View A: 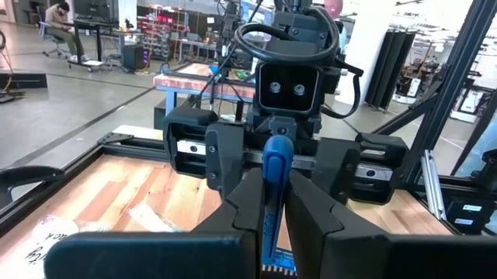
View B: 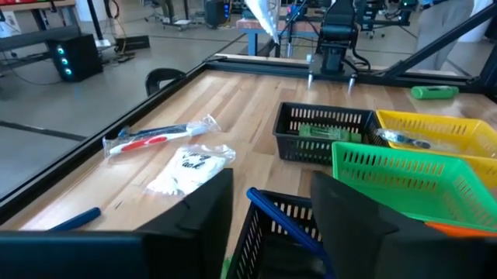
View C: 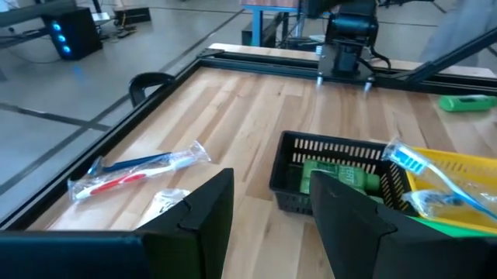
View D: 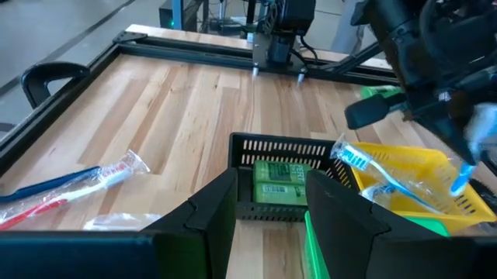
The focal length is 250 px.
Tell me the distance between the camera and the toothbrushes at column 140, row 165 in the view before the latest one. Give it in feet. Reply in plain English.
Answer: Measured from the camera, the toothbrushes at column 140, row 165 in the view before the latest one is 1.2 ft away.
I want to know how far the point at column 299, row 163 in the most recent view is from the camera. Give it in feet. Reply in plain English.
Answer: By my estimate, the point at column 299, row 163 in the most recent view is 1.2 ft from the camera.
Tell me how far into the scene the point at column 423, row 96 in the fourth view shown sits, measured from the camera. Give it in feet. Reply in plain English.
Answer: The depth of the point at column 423, row 96 in the fourth view shown is 0.8 ft.
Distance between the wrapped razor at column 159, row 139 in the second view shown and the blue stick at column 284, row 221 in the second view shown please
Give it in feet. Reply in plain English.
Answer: The actual distance between the wrapped razor at column 159, row 139 in the second view shown and the blue stick at column 284, row 221 in the second view shown is close to 0.9 ft.
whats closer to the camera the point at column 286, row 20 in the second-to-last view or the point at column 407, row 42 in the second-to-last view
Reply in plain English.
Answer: Out of the point at column 286, row 20 in the second-to-last view and the point at column 407, row 42 in the second-to-last view, closest to the camera is the point at column 286, row 20 in the second-to-last view.
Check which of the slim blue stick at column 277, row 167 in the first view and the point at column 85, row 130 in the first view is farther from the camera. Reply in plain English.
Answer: Of the pair the slim blue stick at column 277, row 167 in the first view and the point at column 85, row 130 in the first view, the one farther out is the point at column 85, row 130 in the first view.
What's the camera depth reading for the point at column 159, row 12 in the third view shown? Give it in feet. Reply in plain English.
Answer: Measured from the camera, the point at column 159, row 12 in the third view shown is 15.1 ft away.
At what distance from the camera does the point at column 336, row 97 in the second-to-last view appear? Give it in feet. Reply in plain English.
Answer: Measured from the camera, the point at column 336, row 97 in the second-to-last view is 1.8 ft away.
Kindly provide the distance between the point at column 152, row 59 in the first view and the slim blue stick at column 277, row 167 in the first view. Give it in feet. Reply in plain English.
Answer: The Euclidean distance from the point at column 152, row 59 in the first view to the slim blue stick at column 277, row 167 in the first view measures 14.9 ft.
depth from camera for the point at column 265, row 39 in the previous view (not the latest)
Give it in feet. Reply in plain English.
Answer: From the lens, the point at column 265, row 39 in the previous view (not the latest) is about 6.4 ft away.
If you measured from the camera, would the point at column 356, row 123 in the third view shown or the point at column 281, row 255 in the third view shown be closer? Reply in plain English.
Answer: Out of the point at column 356, row 123 in the third view shown and the point at column 281, row 255 in the third view shown, closest to the camera is the point at column 281, row 255 in the third view shown.
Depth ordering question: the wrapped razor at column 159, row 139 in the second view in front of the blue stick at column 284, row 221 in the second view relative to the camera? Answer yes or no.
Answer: no
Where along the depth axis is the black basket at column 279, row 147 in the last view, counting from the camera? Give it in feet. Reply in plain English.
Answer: The depth of the black basket at column 279, row 147 in the last view is 1.1 ft.
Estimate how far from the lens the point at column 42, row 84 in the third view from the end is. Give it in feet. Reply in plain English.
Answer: The camera sees the point at column 42, row 84 in the third view from the end at a depth of 9.1 ft.
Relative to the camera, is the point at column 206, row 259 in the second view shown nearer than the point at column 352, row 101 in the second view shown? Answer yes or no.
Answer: yes
